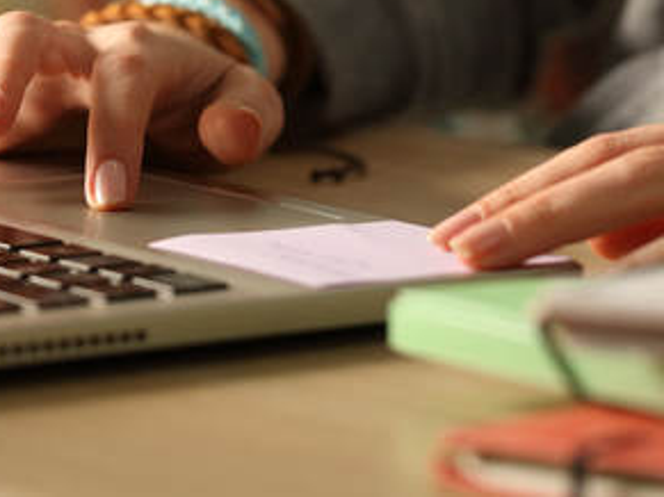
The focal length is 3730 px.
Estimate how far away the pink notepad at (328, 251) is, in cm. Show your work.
Opposite edges: (152, 248), (431, 232)
True span ≈ 6.4 cm
Span in the image = √((431 − 152)² + (248 − 232)²) = 279 px
Depth = focal length × true span / span in the image = 3730 × 6.4 / 279 = 85.6 cm
